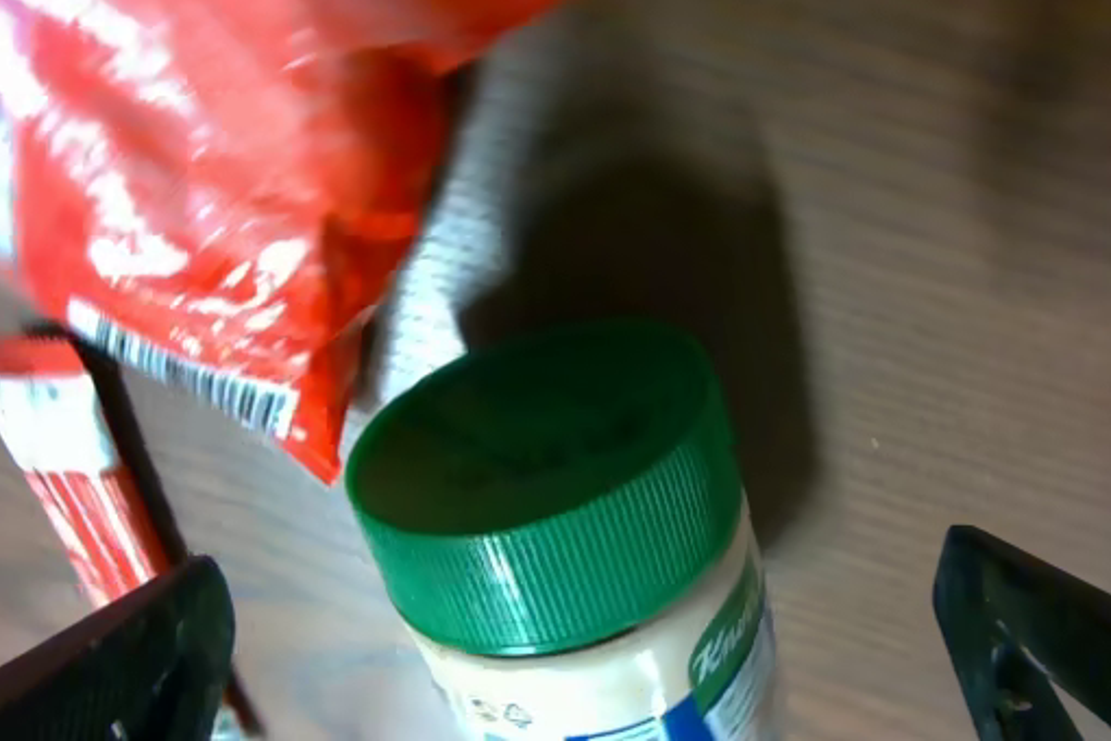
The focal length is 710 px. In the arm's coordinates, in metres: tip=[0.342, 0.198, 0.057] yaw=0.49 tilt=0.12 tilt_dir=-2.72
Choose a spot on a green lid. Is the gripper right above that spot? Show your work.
Green lid: pixel (539, 487)
Where the gripper would land: (566, 583)
Offset right in the picture ~ -0.005 m
Offset up in the picture ~ 0.010 m
Picture right, in the arm's axes = (cos(yaw), sin(yaw)) = (cos(0.49), sin(0.49)) = (0.882, 0.471)
Picture up, in the arm's axes = (-sin(yaw), cos(yaw)) = (-0.471, 0.882)
Move = offset right * picture right + offset up * picture up = -0.005 * (0.882, 0.471) + 0.010 * (-0.471, 0.882) = (-0.009, 0.006) m
Target = tip + move = (0.342, 0.198) + (-0.009, 0.006) = (0.333, 0.204) m
Length of the move = sqrt((-0.009)**2 + 0.006**2) = 0.011 m
Lined up (within 0.02 m)? 0.011 < 0.02, so yes
